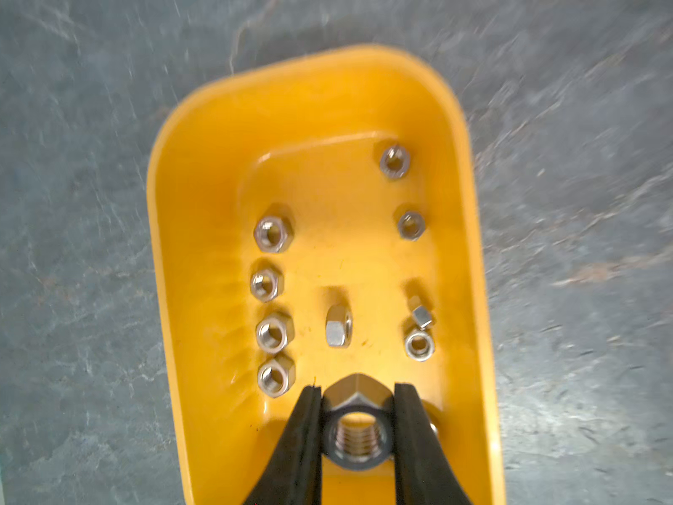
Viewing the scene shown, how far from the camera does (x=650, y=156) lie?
0.151 metres

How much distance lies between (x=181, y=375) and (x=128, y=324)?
4.88 inches

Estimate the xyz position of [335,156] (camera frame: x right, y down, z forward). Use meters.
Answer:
(0.000, -0.063, 0.194)

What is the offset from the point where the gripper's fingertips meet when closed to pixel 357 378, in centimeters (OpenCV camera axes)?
(0.1, -1.2, -0.8)

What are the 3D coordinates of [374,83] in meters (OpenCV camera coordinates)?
(0.021, -0.083, 0.144)

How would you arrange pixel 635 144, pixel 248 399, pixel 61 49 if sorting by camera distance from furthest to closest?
pixel 61 49, pixel 248 399, pixel 635 144

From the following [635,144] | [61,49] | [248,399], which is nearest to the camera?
[635,144]

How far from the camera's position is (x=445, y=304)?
0.176 metres

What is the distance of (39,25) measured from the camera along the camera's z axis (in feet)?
0.837

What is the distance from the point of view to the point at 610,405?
16.5 cm

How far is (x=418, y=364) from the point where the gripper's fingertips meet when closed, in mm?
109

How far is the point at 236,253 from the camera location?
211 millimetres

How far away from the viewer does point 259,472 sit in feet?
0.654

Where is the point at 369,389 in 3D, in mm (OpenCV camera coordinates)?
(10, 38, 85)

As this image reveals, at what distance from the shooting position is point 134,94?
0.235m

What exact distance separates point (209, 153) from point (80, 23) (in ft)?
0.634

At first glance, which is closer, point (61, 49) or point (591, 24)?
point (591, 24)

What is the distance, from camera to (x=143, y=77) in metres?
0.232

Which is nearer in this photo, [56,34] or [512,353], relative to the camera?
[512,353]

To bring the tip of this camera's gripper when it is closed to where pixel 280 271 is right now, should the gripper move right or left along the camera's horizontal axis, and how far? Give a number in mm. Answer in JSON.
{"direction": "left", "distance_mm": 46}

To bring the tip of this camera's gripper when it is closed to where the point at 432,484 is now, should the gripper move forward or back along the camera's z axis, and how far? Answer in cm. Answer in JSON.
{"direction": "back", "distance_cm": 3.9}

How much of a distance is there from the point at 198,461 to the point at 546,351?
21.7cm

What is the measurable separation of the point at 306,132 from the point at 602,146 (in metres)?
0.183

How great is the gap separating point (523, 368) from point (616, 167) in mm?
127

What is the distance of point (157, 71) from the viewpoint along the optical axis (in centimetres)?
22.9

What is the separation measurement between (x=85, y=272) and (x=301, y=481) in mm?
286

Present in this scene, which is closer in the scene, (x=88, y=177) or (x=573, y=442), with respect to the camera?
(x=573, y=442)
